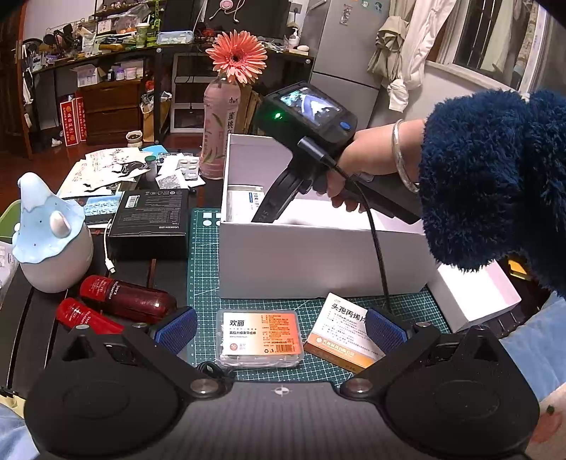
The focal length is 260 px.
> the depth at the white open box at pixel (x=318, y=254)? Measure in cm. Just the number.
26.0
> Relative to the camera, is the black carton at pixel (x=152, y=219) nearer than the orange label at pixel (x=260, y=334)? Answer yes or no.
no
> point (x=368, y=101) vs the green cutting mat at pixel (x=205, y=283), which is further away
point (x=368, y=101)
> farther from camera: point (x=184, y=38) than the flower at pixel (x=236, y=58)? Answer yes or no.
yes
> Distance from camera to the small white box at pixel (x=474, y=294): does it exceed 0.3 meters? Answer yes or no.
yes
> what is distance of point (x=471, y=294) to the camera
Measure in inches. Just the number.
14.8
